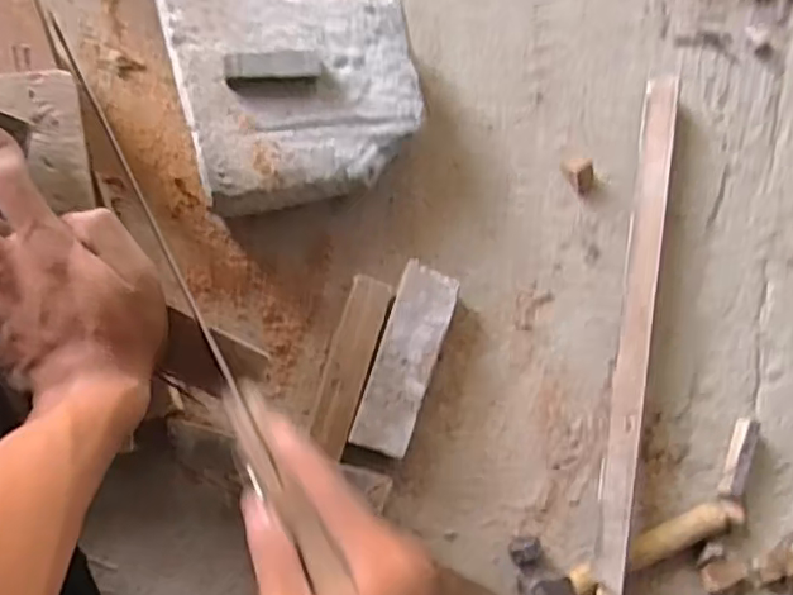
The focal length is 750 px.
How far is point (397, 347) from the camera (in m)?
0.67
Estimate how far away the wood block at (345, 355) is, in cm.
67.8
